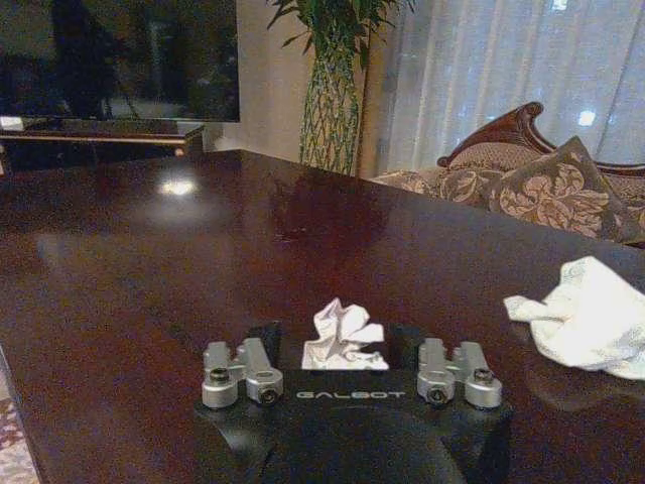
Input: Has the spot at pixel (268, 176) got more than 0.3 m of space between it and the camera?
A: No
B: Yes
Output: B
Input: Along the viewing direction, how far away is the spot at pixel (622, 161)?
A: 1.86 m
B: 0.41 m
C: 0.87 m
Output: A
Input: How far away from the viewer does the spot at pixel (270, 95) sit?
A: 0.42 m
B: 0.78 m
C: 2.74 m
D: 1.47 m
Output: C
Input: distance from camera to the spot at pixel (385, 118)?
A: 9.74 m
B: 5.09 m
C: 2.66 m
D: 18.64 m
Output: C
